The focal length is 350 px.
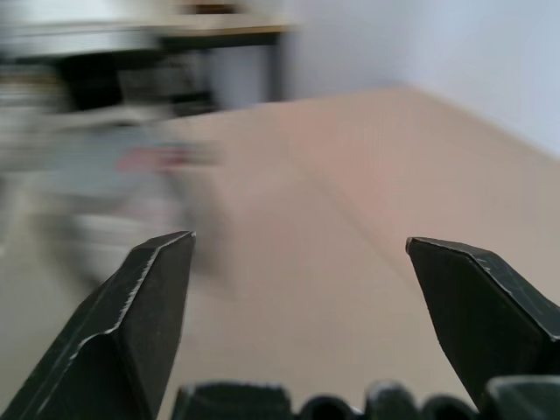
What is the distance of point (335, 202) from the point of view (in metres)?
0.454

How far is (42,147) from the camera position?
0.170 meters

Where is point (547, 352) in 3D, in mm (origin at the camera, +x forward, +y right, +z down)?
(58, 46, 24)

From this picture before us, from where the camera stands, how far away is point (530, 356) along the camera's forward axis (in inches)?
2.36

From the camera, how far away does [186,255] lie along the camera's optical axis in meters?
0.096

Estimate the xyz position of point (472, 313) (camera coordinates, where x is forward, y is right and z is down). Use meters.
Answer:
(0.073, 0.042, 0.022)

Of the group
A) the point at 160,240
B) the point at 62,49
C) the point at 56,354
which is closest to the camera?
the point at 56,354

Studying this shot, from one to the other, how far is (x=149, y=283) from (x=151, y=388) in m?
0.021

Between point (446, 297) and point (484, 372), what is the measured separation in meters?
0.018

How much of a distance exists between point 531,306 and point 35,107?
0.679 feet

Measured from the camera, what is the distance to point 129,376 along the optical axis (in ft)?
0.199

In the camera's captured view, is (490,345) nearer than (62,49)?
Yes

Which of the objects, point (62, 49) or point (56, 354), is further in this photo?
point (62, 49)

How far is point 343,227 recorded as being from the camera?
0.414 meters

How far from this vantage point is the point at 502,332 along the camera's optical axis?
6.5 centimetres

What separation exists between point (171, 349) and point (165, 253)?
0.023m

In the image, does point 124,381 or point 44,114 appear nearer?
point 124,381

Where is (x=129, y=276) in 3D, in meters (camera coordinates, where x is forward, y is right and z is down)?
(0.067, -0.028, 0.013)

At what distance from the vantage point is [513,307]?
0.207 feet

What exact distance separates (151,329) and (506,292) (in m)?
0.070

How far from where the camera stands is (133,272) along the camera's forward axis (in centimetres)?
6.9

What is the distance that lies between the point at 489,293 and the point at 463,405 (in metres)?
0.025

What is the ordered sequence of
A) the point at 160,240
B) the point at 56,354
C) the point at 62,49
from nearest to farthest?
the point at 56,354
the point at 160,240
the point at 62,49
